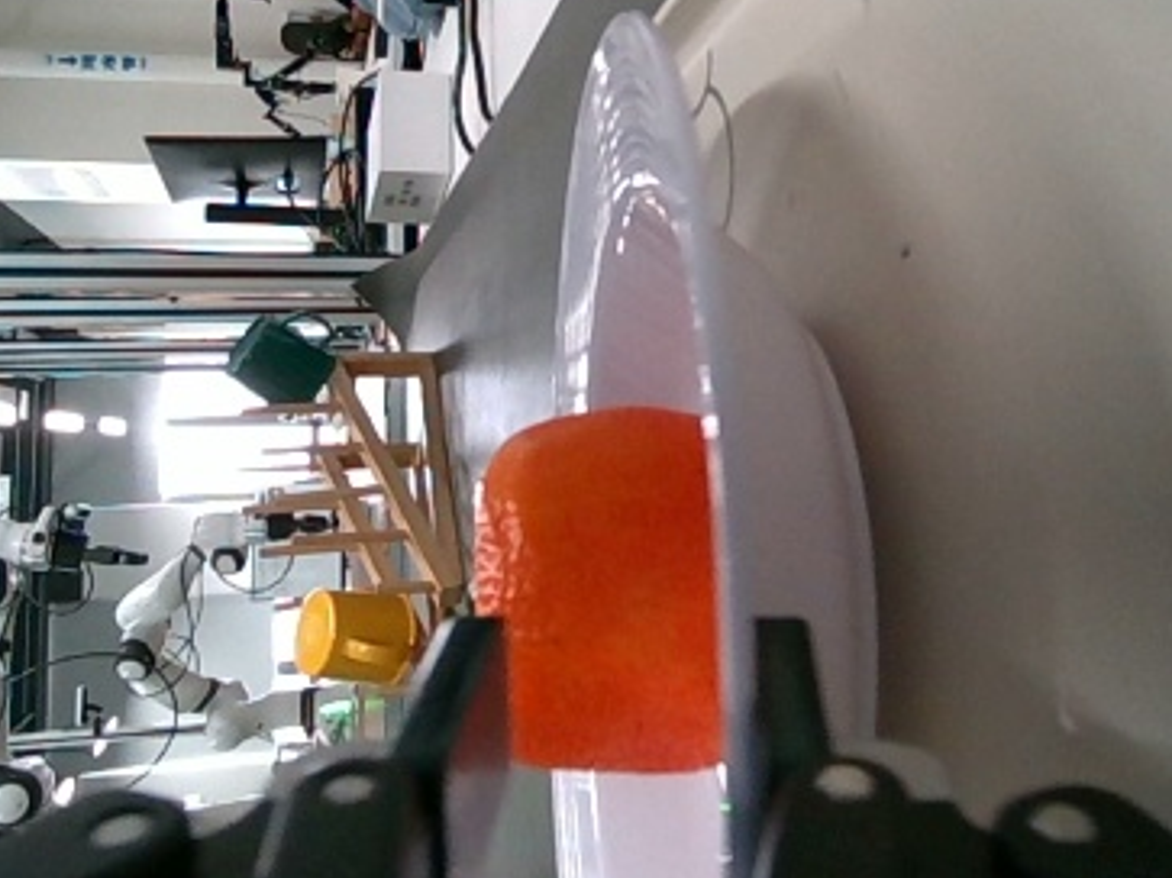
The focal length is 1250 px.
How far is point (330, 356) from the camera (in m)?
1.10
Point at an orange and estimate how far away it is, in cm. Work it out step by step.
Pixel: (592, 521)
Endpoints: (587, 412), (603, 770)
Size in the image = √((603 - 587)² + (770 - 412)²) = 358 px
Physical size ≈ 6.0 cm
Distance from the camera = focal length × physical size / size in the image = 1250 × 6.0 / 358 = 20.9 cm
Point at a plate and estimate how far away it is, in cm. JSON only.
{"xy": [708, 311], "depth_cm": 17.6}
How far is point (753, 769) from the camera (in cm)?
12.6
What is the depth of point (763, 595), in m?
0.16
